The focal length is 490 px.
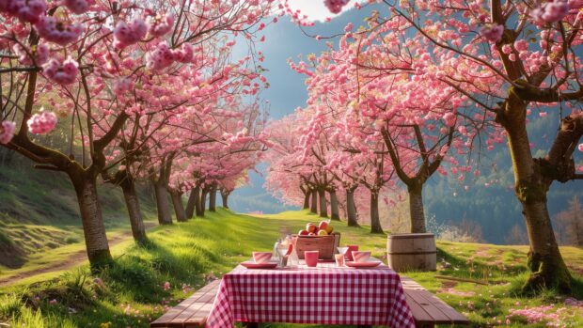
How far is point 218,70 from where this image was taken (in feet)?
37.2

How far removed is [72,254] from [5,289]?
8.10 m

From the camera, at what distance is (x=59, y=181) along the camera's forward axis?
93.1 feet

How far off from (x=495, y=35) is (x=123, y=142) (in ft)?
29.1

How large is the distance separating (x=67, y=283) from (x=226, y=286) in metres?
3.71

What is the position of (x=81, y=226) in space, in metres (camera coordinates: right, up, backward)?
(-9.44, -2.83, -21.84)

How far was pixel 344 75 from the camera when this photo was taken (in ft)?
38.9

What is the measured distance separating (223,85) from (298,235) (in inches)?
277

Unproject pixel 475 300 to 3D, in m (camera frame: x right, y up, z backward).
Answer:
(2.98, -2.21, -7.89)

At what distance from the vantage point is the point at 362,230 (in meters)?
26.3

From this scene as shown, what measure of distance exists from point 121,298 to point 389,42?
283 inches

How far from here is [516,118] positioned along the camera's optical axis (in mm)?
8016

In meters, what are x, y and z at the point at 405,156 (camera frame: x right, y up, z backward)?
(6.24, 0.41, -26.58)

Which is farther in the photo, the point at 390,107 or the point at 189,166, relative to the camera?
the point at 189,166

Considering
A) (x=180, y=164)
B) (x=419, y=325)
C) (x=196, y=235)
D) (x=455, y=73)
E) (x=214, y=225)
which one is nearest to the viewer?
(x=419, y=325)

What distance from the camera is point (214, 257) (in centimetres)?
1330

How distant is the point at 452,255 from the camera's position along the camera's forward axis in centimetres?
1420

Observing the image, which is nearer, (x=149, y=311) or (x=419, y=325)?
(x=419, y=325)

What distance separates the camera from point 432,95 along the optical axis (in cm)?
1141

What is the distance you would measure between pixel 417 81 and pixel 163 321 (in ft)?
27.6

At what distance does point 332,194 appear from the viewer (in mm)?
33969

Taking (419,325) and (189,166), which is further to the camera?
(189,166)

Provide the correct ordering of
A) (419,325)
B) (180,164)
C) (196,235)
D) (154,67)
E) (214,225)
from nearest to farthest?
(154,67)
(419,325)
(196,235)
(214,225)
(180,164)
